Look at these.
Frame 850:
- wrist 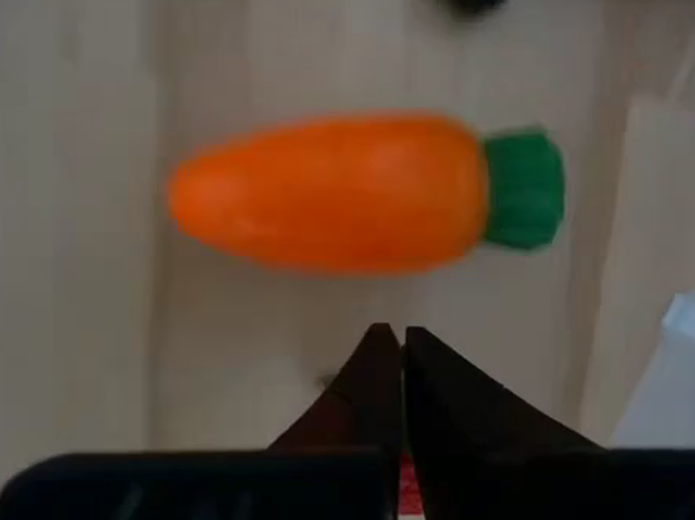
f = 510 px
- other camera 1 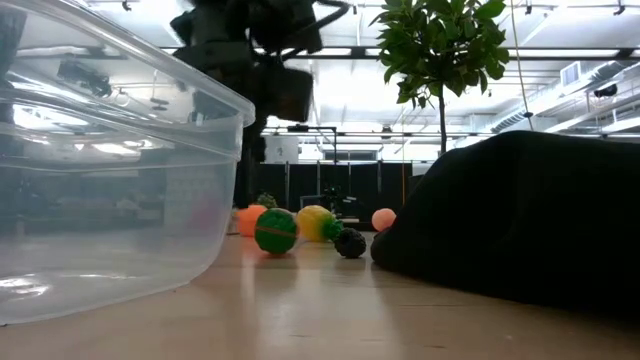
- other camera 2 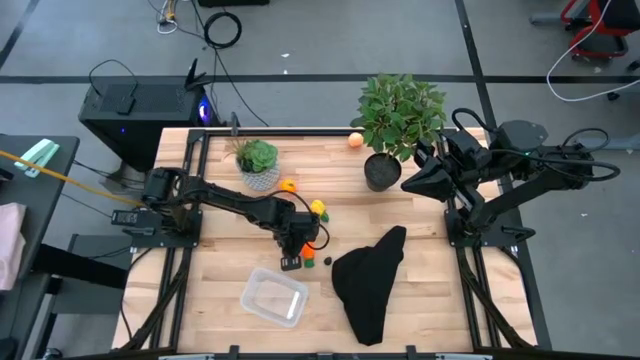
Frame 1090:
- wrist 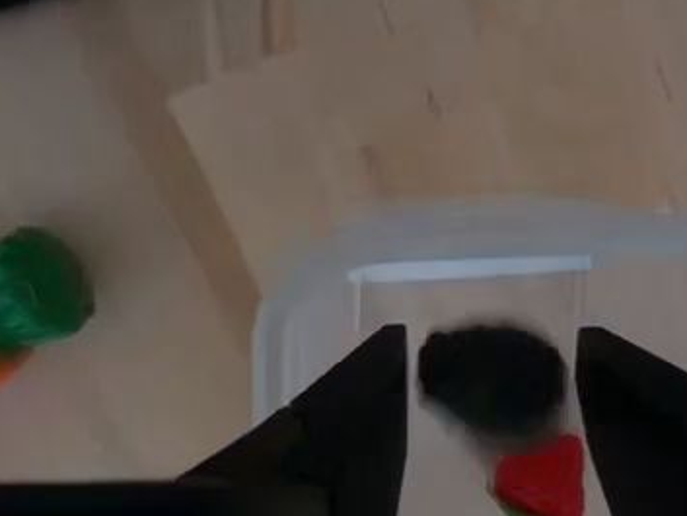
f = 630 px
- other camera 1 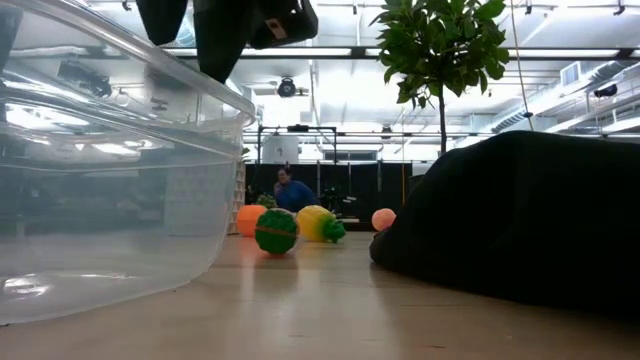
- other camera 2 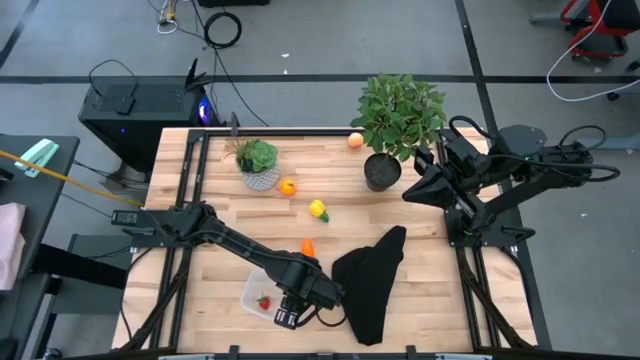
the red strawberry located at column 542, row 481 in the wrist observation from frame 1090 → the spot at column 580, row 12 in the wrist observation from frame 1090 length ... 17 cm
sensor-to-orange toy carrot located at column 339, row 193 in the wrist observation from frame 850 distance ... 10 cm
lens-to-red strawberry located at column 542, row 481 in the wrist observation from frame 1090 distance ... 23 cm
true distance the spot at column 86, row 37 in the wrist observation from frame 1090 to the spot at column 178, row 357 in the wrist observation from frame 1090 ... 10 cm
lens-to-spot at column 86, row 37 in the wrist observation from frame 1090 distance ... 18 cm
